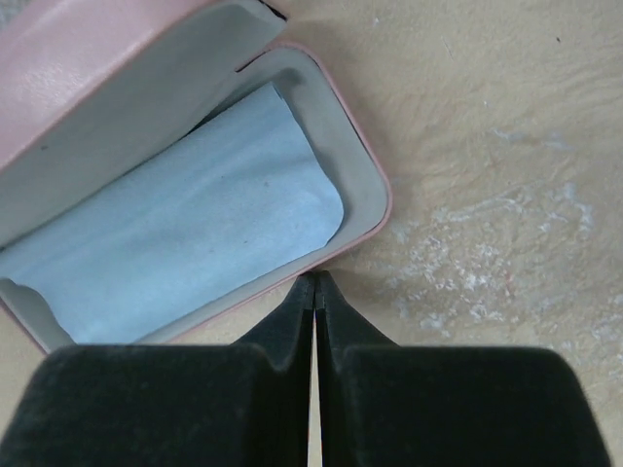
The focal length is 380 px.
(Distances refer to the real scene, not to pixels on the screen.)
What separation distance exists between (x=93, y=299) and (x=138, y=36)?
0.404 feet

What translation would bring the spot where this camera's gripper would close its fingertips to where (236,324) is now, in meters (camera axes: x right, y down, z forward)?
(-0.035, 0.022, 0.018)

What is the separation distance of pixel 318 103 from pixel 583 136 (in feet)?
0.293

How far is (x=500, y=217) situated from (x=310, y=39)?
0.091m

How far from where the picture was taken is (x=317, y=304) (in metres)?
0.109

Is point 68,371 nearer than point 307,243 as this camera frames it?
Yes

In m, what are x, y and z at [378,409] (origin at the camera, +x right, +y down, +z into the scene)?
(0.005, 0.014, 0.031)

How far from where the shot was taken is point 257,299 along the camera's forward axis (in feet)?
0.530

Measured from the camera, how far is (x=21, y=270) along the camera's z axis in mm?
169

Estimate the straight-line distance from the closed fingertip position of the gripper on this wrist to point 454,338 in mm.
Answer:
61

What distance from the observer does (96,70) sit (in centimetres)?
9.1

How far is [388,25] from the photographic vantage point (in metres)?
0.123

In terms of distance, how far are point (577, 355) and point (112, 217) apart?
0.638ft

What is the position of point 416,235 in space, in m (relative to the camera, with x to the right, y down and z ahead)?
(0.037, -0.001, 0.143)

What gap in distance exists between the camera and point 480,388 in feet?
0.105

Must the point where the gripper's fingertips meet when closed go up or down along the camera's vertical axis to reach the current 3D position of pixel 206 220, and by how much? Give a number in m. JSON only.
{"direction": "up", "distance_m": 0.023}

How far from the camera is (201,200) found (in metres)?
0.148

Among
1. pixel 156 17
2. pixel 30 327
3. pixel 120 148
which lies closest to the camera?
pixel 156 17

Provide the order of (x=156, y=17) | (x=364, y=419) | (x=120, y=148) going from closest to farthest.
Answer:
1. (x=364, y=419)
2. (x=156, y=17)
3. (x=120, y=148)

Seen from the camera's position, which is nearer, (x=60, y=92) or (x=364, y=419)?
(x=364, y=419)

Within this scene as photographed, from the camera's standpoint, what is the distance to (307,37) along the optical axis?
0.127 metres

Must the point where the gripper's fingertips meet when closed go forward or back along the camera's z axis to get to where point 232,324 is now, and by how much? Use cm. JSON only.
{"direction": "forward", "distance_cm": 1.8}

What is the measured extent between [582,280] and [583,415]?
5.26 inches

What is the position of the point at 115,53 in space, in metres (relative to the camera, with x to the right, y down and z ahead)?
(-0.048, -0.044, 0.090)

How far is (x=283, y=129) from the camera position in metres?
0.134

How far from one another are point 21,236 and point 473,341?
7.59 inches

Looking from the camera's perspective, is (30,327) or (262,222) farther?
(30,327)
